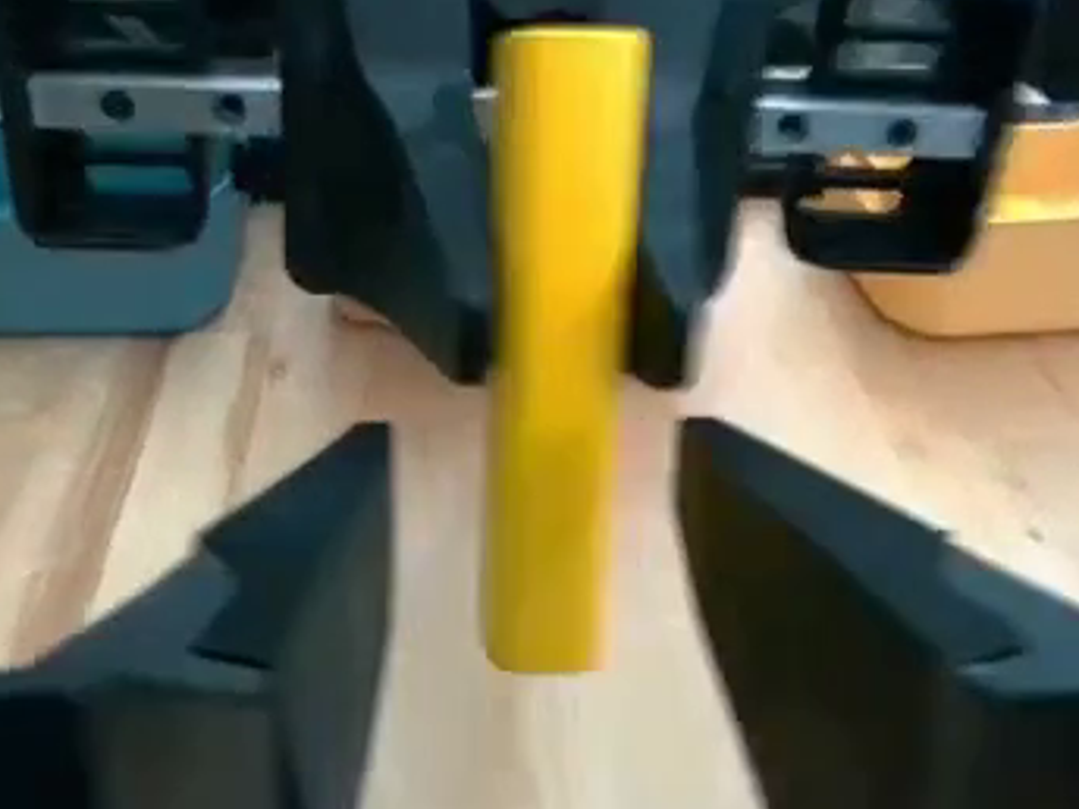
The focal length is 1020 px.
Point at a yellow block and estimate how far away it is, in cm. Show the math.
Position in the image: (572, 73)
Edges: (556, 673), (571, 27)
Span in the image = √((571 − 556)² + (673 − 27)²) = 646 px
Physical span ≈ 7.4 cm
Distance = focal length × physical span / span in the image = 1020 × 7.4 / 646 = 11.7 cm
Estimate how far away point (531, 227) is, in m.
0.112
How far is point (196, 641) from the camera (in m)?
0.061
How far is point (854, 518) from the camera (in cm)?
8.0
